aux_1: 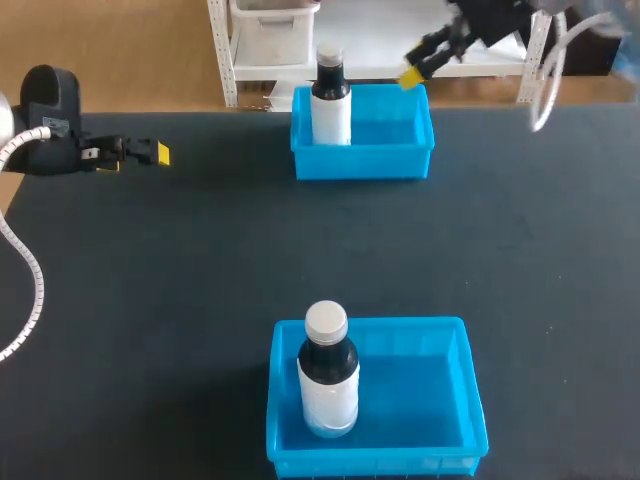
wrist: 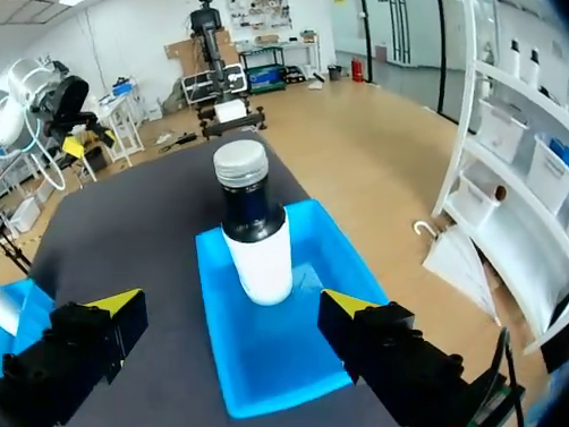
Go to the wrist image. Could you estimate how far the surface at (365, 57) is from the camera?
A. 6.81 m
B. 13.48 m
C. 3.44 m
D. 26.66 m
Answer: C.
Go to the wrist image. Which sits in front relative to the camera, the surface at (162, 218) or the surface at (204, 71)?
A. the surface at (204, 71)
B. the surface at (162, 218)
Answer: B.
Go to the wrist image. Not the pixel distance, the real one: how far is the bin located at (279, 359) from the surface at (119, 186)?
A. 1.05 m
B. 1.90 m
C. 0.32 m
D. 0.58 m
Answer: D.
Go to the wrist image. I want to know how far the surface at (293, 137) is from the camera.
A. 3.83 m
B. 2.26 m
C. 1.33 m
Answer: B.
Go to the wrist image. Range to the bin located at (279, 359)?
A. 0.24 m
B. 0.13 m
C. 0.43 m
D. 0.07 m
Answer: A.
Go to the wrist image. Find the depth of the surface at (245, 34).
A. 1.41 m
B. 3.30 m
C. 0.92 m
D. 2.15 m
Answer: B.
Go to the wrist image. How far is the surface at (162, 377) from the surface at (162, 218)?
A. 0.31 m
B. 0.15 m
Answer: A.
